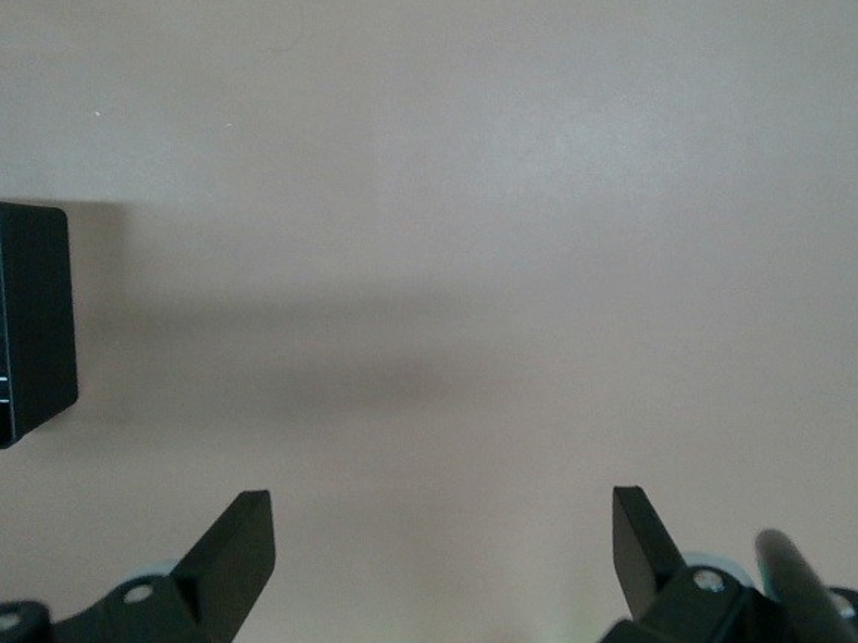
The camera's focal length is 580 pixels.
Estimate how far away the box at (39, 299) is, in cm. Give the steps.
Physical size ≈ 22.5 cm
Opposite edges: (39, 206), (39, 425)
Size in pixels = 425 − 206 = 219 px
Depth = focal length × physical size / size in pixels = 580 × 22.5 / 219 = 59.6 cm
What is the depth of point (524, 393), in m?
0.652
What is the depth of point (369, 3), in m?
0.596
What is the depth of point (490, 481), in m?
0.668
